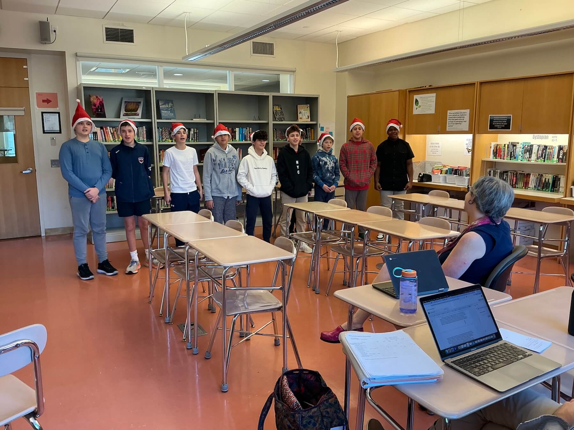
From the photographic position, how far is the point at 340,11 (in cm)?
661

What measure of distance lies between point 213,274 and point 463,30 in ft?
17.7

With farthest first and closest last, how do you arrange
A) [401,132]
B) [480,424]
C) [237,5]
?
[401,132]
[237,5]
[480,424]

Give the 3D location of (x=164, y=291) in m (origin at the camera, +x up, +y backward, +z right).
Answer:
(-0.69, -4.12, -1.10)

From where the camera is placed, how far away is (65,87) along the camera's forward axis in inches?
272

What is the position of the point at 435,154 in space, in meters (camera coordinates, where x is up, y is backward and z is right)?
(1.03, -7.75, 2.50)

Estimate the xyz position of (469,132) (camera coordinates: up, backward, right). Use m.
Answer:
(1.21, -6.73, 2.69)

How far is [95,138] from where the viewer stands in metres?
6.66

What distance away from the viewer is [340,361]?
3125mm

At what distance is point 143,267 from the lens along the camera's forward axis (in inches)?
215

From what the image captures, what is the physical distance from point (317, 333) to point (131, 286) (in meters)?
2.18

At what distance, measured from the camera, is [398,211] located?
615 cm

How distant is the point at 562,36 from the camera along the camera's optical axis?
18.6 ft

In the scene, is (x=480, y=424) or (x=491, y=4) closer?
(x=480, y=424)

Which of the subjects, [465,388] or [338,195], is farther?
[338,195]

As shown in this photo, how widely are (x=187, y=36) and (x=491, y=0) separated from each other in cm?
457

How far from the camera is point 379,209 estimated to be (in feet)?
15.5

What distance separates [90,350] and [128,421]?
1.04m

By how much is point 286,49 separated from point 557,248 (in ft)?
17.9

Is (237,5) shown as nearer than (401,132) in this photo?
Yes

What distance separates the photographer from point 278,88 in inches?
337

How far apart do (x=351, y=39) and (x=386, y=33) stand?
88 centimetres

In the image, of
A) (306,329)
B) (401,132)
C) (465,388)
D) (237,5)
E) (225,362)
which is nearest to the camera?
(465,388)
